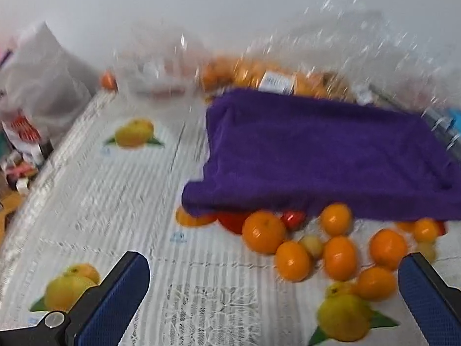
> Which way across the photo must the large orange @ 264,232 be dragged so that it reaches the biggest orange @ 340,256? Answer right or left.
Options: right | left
right
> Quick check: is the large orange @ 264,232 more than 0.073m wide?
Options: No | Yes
No
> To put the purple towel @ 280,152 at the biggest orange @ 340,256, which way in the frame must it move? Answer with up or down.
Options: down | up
down
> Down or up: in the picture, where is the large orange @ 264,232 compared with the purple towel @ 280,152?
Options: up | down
down
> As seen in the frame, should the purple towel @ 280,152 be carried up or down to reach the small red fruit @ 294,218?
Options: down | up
down
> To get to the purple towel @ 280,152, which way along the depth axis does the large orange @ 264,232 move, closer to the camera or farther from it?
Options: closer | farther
farther
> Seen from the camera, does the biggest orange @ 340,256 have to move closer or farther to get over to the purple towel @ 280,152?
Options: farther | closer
farther
